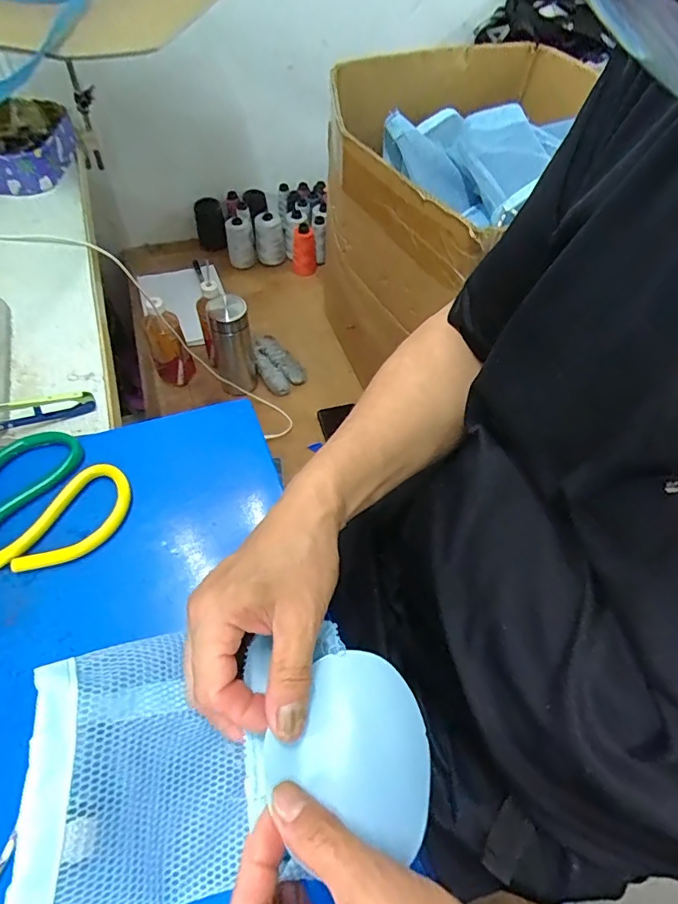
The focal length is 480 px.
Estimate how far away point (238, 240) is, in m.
1.105
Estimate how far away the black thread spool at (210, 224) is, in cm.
119.3
